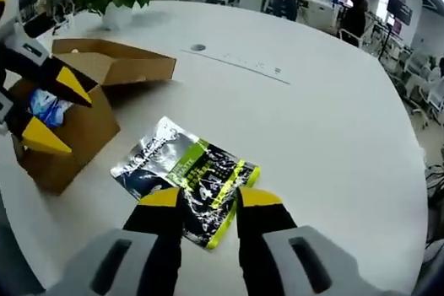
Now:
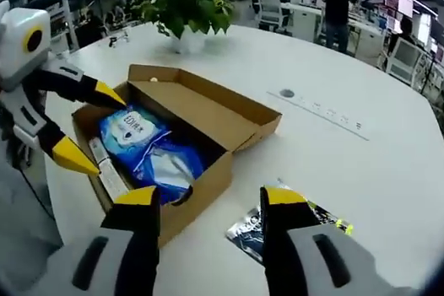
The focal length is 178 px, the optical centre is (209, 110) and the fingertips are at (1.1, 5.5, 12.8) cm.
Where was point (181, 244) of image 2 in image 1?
[75, 186]
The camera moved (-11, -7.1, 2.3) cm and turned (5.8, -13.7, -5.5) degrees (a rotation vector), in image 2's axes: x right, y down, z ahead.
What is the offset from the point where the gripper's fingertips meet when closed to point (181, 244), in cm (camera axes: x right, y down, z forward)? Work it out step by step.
Match in image 1: (75, 186)
Lens distortion: too large to triangulate
Depth by eye ≈ 18.8 cm
Right of the camera ≈ -3.8 cm
Down from the camera ≈ 18.0 cm
From the fingertips = (right, down, depth) - fingertips = (-3.8, 18.0, 18.8) - (1.1, 5.5, 12.8) = (-4.9, 12.5, 6.0) cm
Is that point where the fingertips would close? no
